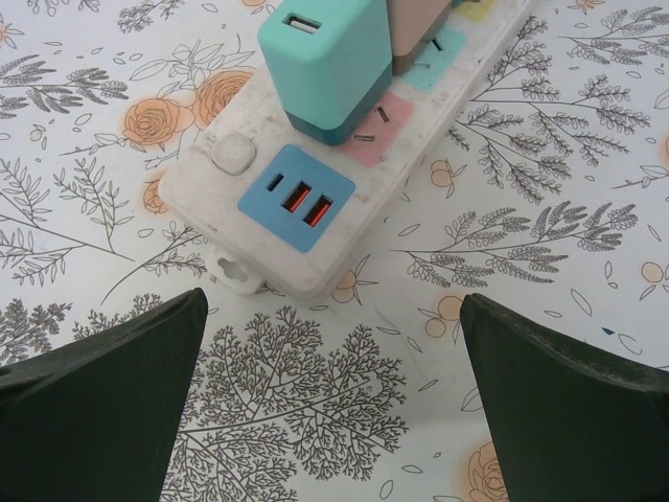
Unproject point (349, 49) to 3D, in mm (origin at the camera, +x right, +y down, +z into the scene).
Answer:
(4, -62, 127)

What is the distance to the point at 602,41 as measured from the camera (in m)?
0.211

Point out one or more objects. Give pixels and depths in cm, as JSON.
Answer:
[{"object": "beige plug", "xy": [418, 31], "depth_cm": 15.4}]

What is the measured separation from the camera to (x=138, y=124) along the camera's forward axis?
201 millimetres

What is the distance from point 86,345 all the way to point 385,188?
0.357 ft

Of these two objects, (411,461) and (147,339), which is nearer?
(147,339)

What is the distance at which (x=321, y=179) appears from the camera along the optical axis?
0.158 m

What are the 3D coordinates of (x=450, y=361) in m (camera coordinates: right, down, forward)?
(0.047, 0.046, 0.169)

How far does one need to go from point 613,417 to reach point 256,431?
13.1 cm

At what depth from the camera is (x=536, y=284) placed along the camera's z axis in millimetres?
177

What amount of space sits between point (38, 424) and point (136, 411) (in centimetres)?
3.4

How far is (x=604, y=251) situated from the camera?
181 millimetres

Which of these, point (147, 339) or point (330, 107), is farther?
point (330, 107)

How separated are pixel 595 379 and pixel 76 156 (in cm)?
22.2

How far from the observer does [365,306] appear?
0.176 metres

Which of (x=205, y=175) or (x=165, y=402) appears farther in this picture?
(x=205, y=175)

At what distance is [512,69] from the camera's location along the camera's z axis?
207mm

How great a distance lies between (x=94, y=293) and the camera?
0.179 metres
